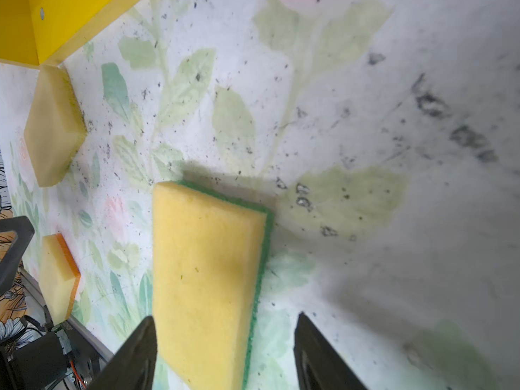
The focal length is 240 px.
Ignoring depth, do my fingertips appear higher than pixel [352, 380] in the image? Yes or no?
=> yes
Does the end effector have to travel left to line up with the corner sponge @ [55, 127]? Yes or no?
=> yes
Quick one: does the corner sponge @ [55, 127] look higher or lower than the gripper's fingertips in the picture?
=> higher
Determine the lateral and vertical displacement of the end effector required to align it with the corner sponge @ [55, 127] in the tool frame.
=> left 15.8 centimeters, up 4.0 centimeters
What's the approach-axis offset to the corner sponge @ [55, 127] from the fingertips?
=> roughly 16.6 centimeters
